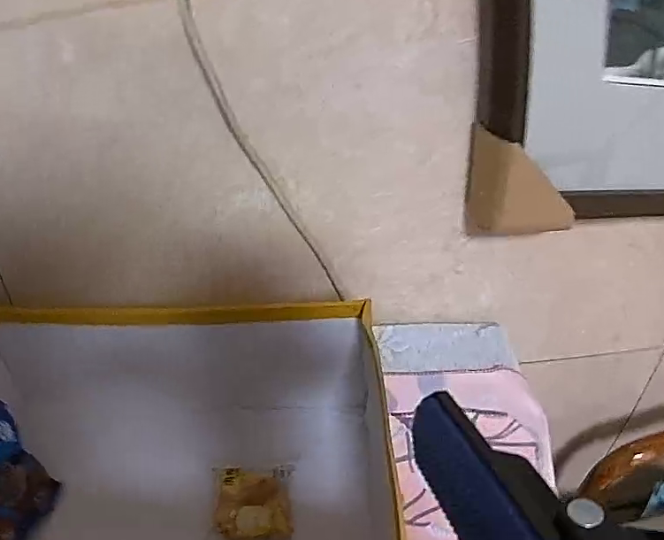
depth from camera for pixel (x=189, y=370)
approximately 0.419 m
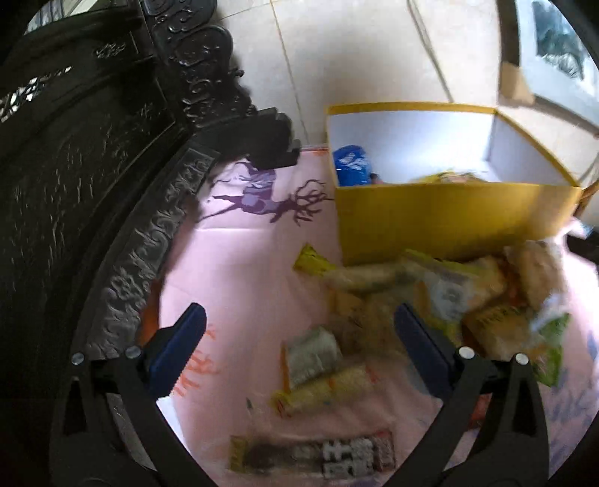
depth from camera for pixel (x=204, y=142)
approximately 0.394 m
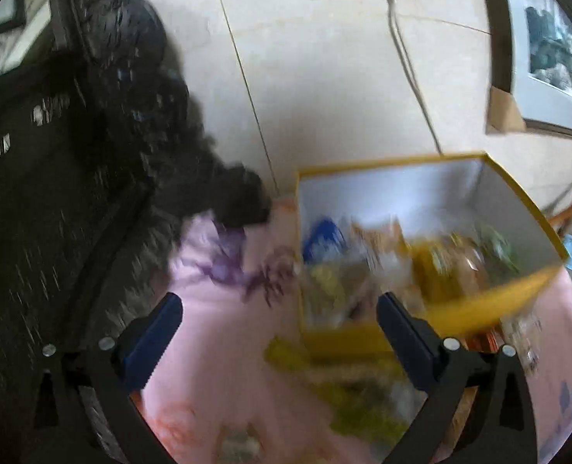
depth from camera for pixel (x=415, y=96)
approximately 0.332 m
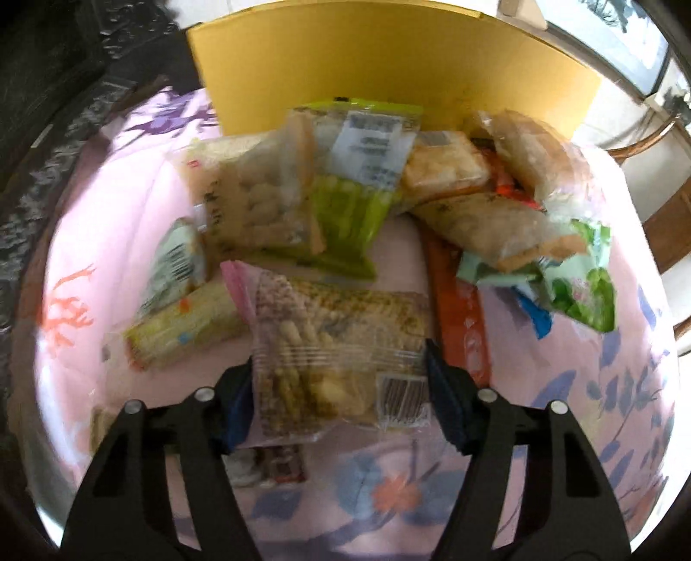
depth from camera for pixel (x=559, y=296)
approximately 0.101 m
